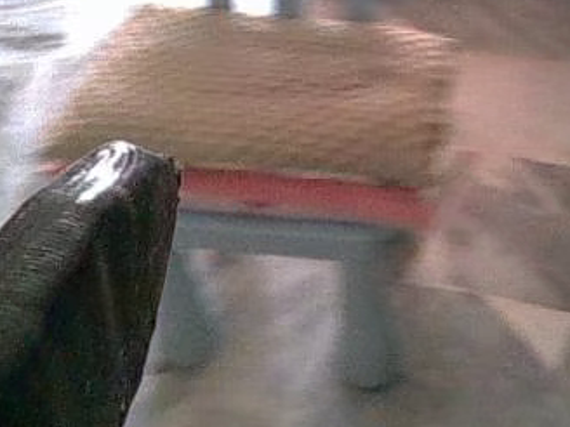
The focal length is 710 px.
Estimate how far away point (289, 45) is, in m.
0.873
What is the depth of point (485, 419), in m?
0.931
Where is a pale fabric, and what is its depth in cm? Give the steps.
Pixel: (209, 87)
Endpoints: (82, 80), (449, 109)
Apparent size = √((449 - 82)² + (109 - 80)²) = 368 px
Physical size ≈ 43.2 cm
Depth = focal length × physical size / apparent size = 710 × 43.2 / 368 = 83.3 cm
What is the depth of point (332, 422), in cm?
93.0
